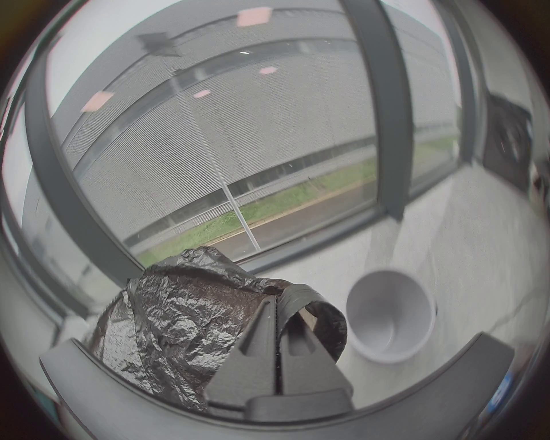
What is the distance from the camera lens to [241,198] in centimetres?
62.0

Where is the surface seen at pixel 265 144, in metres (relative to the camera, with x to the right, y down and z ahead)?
(-0.035, -0.293, 0.525)

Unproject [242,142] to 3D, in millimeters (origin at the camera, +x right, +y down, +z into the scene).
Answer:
(-121, -291, 499)

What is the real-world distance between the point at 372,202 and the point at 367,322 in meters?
0.653

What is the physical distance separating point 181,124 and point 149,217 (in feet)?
1.372

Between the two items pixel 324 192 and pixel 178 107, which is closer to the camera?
pixel 178 107

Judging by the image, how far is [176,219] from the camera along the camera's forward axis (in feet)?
1.918

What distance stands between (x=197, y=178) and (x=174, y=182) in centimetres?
9.6

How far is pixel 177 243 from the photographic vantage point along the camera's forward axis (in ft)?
2.114

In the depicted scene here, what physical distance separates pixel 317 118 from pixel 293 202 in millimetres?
383

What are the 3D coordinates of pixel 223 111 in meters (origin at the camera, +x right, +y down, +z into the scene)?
(-0.176, -0.377, 0.423)

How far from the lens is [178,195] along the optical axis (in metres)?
0.535

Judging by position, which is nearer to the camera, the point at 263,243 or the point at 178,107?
the point at 178,107

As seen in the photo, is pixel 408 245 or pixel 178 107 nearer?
pixel 178 107

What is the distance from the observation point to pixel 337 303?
0.512 m

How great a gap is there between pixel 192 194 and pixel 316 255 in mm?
625

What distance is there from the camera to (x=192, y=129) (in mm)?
425

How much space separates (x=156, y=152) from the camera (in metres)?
0.424

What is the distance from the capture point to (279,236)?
2.528 feet

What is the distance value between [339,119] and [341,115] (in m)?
0.019

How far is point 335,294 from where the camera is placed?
0.534m
